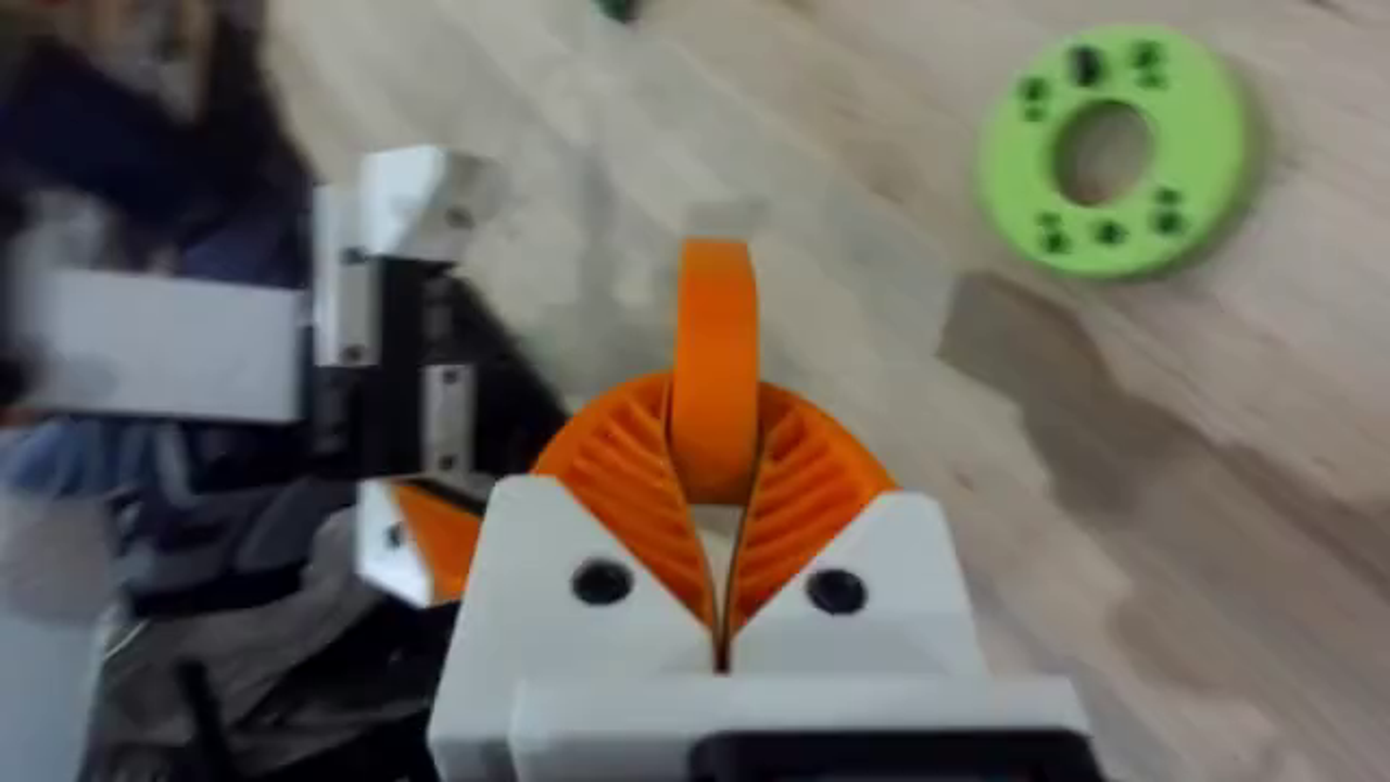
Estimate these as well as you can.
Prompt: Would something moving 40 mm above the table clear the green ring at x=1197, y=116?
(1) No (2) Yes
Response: 2

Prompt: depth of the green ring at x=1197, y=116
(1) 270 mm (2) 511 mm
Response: 1

